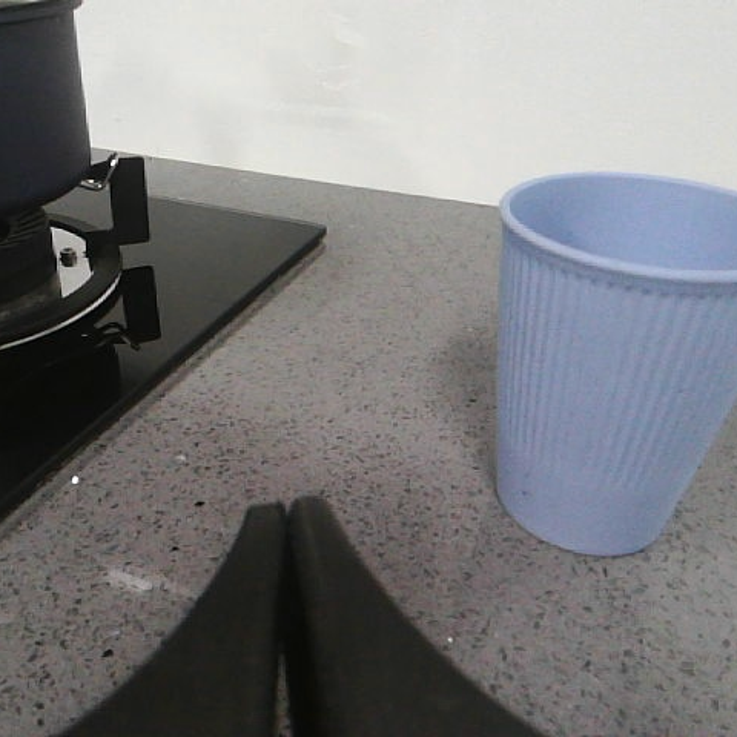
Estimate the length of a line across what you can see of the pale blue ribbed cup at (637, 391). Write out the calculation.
Real span: about 12.1 cm
Edge pixels: (635, 551), (642, 176)
Span in the image = sqrt((642 - 635)^2 + (551 - 176)^2) = 375 px
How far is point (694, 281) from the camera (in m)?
0.182
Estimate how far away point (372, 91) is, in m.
0.539
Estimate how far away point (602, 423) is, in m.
0.212
